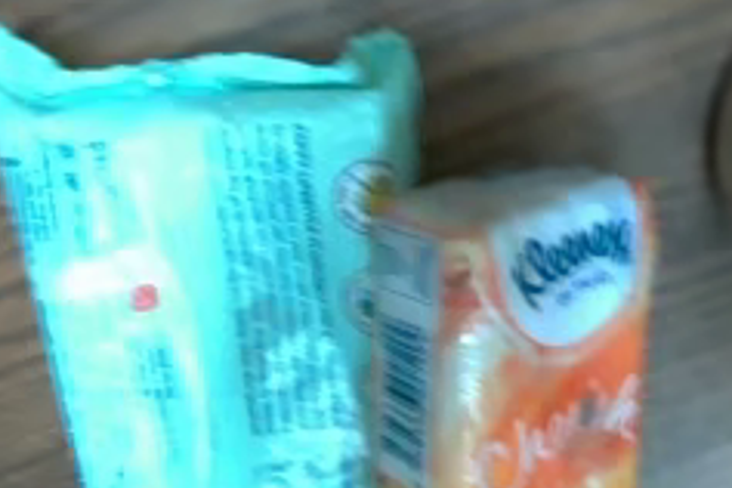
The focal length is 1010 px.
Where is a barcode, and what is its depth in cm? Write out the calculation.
Location: (403, 338)
Endpoints: (404, 322), (404, 467)
Span in the image = 467 - 322 = 145 px
True span: about 2.5 cm
Depth = focal length * true span / span in the image = 1010 * 2.5 / 145 = 17.4 cm
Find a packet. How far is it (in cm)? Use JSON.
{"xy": [199, 171], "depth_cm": 17.2}
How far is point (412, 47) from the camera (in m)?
0.196
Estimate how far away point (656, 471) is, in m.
0.219
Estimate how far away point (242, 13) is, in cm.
19.3
